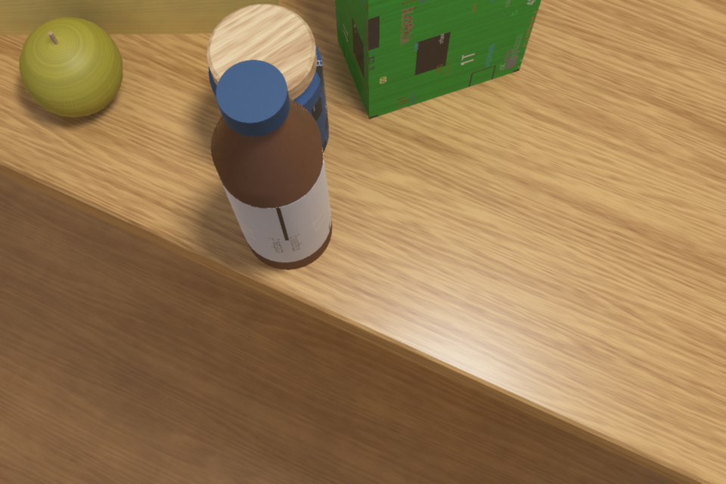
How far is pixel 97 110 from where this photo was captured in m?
0.53

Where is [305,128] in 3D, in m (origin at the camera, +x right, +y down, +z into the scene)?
(-0.026, -0.052, 0.395)

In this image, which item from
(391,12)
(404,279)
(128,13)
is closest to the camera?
(391,12)

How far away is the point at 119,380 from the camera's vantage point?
131.8 centimetres

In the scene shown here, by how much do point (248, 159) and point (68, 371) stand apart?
104.9 cm

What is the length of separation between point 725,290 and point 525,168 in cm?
13.8

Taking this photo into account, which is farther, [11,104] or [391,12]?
[11,104]

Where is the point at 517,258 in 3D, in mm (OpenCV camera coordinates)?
(93, 10, 513)

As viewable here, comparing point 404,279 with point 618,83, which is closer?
point 404,279

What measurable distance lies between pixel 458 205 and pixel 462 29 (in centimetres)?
10.6

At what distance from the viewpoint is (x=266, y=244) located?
1.547 ft

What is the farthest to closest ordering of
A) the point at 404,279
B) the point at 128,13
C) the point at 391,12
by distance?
1. the point at 128,13
2. the point at 404,279
3. the point at 391,12

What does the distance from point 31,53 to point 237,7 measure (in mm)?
126

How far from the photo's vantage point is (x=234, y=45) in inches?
17.49

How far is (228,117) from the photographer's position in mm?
359

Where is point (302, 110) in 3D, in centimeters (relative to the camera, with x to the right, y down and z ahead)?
(-2.8, -6.2, 40.1)

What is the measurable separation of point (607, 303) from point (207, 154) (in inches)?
10.25

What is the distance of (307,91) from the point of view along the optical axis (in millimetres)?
455

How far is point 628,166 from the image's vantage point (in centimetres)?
53.2

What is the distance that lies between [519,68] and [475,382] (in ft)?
0.67

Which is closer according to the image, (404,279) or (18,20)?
(404,279)

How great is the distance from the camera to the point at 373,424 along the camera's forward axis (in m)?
1.29

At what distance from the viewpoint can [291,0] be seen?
1.884 feet
